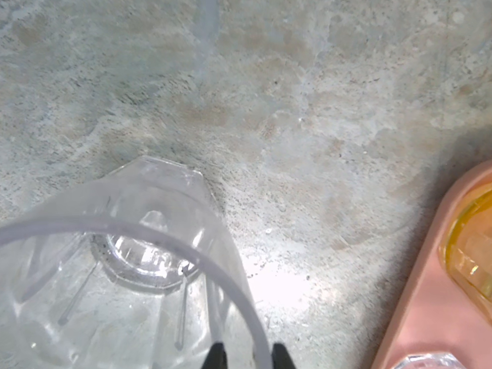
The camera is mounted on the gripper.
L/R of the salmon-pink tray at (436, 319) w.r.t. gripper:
right
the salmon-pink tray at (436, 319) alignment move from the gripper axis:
4.2 inches to the right; 2.8 inches down
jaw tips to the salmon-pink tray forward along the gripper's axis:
2.7 inches
